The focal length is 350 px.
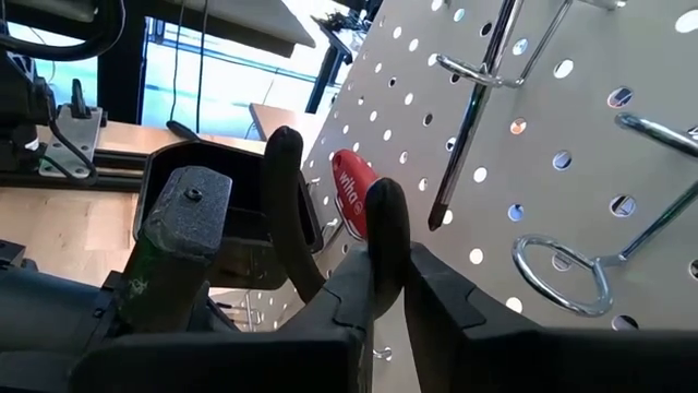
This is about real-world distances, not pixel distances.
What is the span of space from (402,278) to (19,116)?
46.2 cm

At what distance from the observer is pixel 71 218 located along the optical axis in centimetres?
44.2

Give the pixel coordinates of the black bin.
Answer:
[236,218]

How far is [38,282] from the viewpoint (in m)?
0.142

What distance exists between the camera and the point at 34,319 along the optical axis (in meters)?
0.131

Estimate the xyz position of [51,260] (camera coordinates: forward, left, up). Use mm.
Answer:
(391, 341, -69)

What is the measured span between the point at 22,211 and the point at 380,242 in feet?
1.726

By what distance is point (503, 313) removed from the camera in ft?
0.209

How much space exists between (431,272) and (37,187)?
0.569 metres

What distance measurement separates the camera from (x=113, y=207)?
48.1cm

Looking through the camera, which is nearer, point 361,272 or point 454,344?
point 454,344

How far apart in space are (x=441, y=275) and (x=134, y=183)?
55.7 cm

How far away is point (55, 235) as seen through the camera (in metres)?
0.416

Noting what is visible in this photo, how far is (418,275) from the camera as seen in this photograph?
8.3 centimetres

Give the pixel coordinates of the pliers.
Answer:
(351, 188)

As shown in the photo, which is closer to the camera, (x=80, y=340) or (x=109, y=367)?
(x=109, y=367)

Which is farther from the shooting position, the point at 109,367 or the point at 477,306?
the point at 477,306

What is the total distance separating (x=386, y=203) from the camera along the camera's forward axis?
97 mm

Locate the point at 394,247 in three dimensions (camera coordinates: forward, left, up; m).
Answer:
(0.095, -0.010, -0.013)
